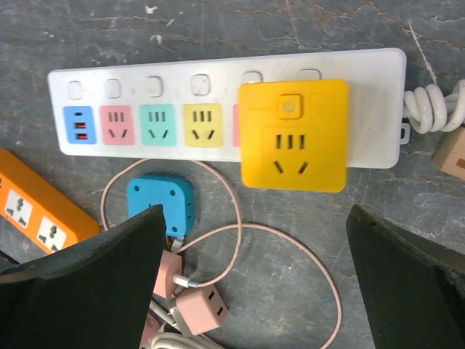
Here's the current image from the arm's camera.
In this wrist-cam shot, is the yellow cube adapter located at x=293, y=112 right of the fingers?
Yes
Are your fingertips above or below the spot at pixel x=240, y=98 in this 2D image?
Below
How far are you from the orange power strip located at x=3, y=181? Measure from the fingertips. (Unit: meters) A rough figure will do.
Around 0.33 m
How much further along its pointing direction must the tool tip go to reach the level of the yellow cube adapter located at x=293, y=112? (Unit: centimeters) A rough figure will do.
Around 5 cm
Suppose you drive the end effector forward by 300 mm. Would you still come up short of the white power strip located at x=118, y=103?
No
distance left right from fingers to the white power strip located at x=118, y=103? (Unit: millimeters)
119 mm to the left
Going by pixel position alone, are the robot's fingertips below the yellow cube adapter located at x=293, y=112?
Yes
